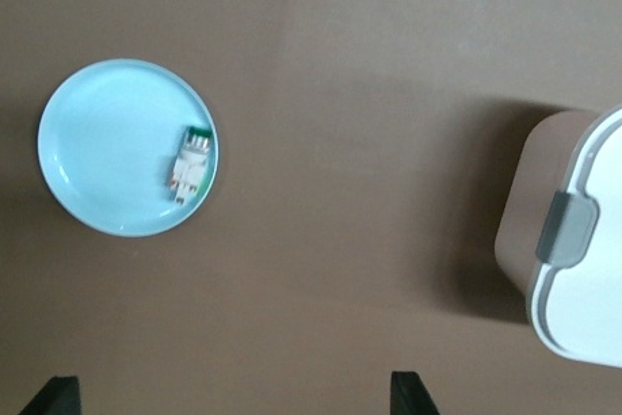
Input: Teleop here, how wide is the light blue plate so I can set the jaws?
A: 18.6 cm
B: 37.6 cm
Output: A
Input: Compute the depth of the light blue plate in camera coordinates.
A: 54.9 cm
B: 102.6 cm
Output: A
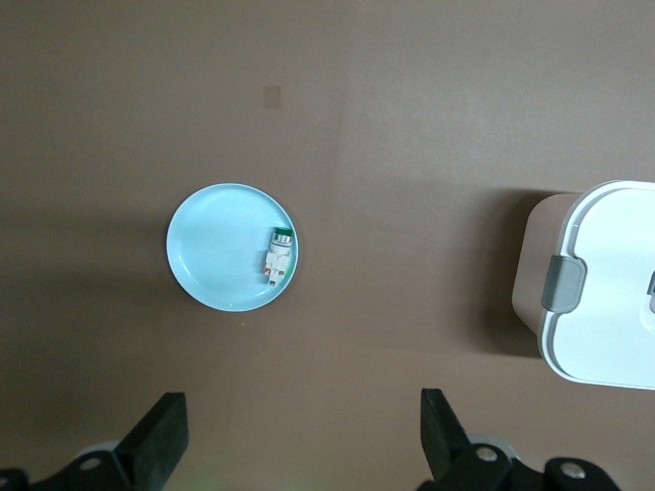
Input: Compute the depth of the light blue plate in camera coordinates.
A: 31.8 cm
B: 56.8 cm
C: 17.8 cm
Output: B
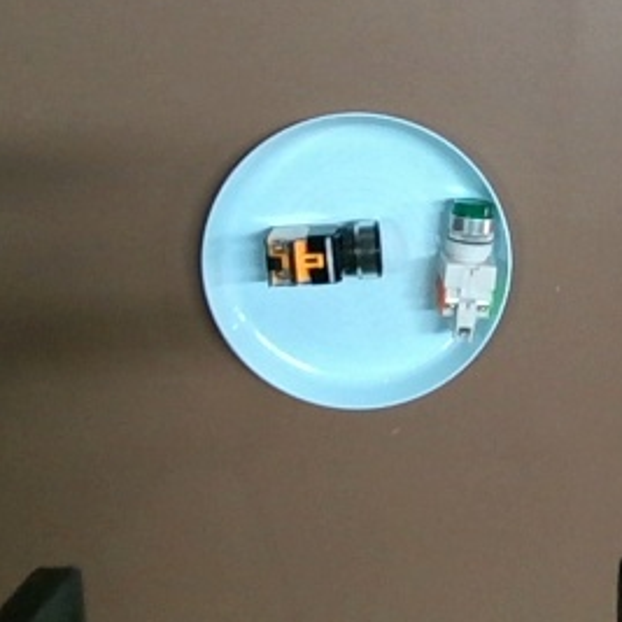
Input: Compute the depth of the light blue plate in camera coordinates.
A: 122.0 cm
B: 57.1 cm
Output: B
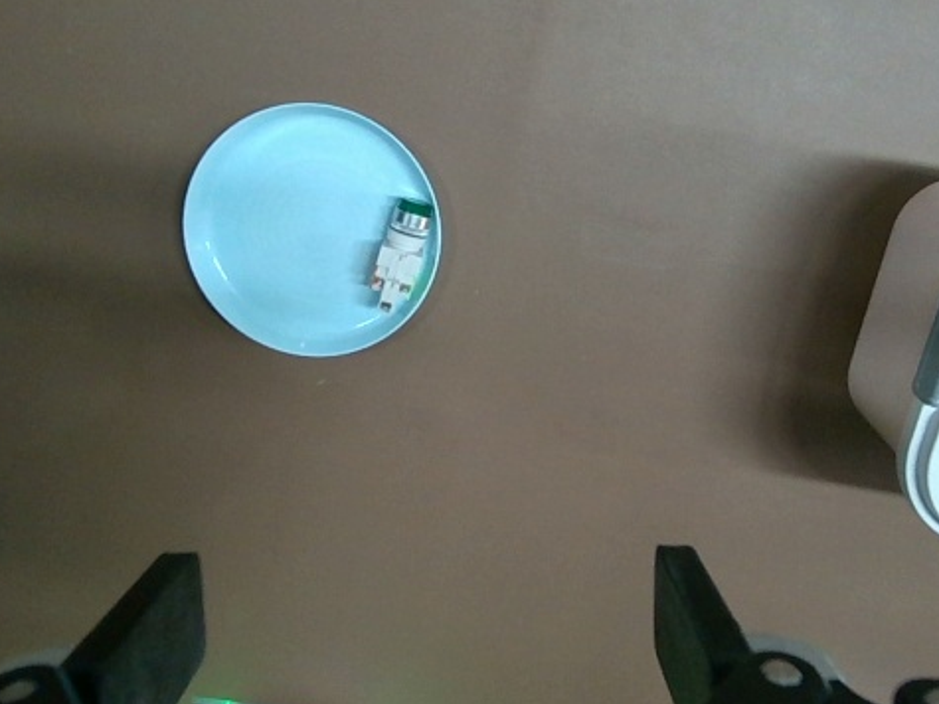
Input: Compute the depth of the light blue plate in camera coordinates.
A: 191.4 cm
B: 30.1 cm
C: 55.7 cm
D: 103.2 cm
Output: C
